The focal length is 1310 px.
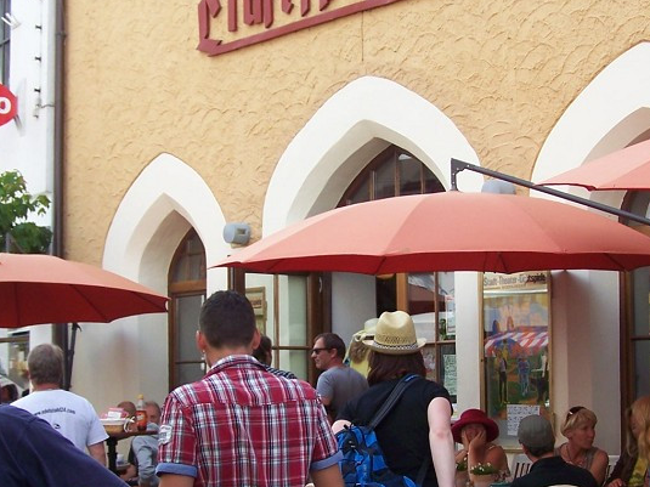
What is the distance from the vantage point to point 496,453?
8.03 meters

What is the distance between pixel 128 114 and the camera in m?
12.1

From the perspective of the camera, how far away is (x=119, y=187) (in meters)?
12.1

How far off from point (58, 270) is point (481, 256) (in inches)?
120

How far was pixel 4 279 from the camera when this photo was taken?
8615mm

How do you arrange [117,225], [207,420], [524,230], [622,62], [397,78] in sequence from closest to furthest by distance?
[207,420] → [524,230] → [622,62] → [397,78] → [117,225]

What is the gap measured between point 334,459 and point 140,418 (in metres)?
6.64

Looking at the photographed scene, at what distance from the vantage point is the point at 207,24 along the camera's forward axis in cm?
1115

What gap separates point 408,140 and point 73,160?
4.61 metres

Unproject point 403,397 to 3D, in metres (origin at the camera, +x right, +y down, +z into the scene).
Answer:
(0.29, 0.58, 4.85)

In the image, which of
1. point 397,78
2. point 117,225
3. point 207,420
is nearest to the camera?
point 207,420

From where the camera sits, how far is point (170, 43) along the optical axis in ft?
38.2

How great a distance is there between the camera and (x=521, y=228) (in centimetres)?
650

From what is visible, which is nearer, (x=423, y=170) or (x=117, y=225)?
(x=423, y=170)

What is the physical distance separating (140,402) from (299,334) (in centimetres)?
190

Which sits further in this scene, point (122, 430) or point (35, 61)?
point (35, 61)

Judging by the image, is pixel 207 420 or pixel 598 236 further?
pixel 598 236

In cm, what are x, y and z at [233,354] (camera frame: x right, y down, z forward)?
(-29, 35, 410)

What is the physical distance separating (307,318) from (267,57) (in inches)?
83.3

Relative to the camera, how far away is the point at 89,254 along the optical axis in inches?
491

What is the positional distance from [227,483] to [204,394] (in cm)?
28

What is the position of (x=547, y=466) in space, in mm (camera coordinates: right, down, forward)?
(1098, 1104, 6384)

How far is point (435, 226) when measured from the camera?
255 inches
